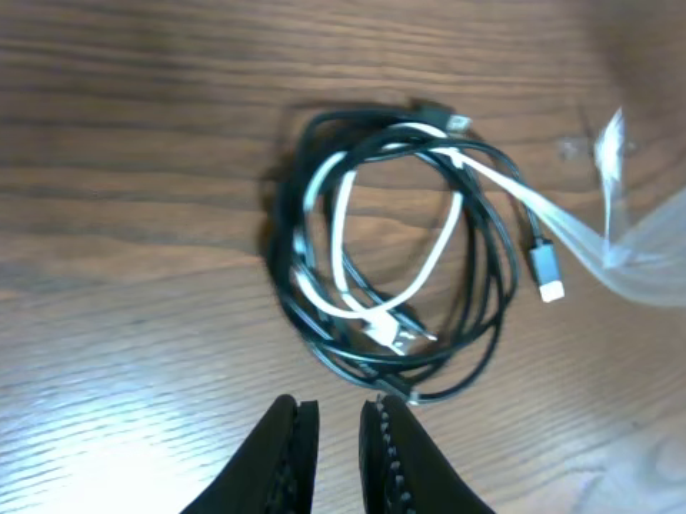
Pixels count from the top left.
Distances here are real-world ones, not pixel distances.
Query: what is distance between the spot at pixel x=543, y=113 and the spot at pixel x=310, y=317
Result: Estimated: 0.203 m.
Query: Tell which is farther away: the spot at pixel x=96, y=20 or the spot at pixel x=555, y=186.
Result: It would be the spot at pixel x=555, y=186.
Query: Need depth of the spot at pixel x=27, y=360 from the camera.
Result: That's 0.167 m.
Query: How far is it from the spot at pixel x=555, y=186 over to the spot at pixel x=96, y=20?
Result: 0.265 m
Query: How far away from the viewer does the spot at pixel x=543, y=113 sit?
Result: It's about 0.293 m away.
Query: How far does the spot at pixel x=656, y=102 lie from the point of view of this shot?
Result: Estimated at 0.352 m.
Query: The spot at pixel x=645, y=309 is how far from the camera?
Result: Estimated at 0.343 m.
